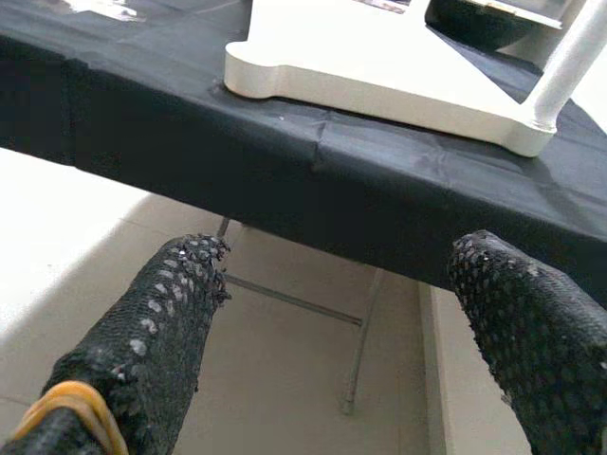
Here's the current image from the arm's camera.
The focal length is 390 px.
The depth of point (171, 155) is 36.3 cm.
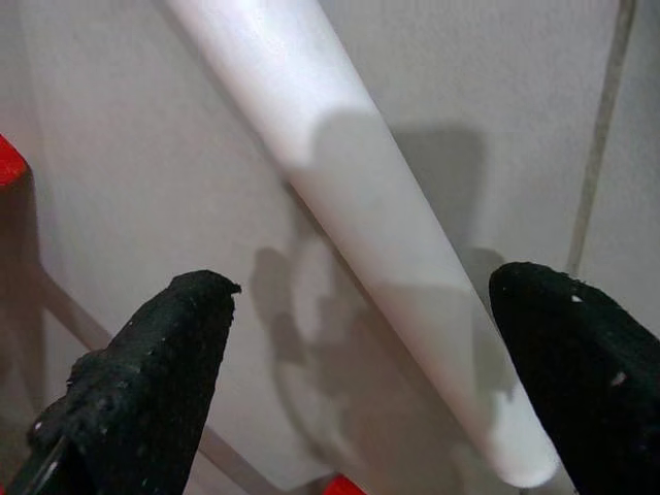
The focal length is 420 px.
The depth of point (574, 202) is 11.9 cm.
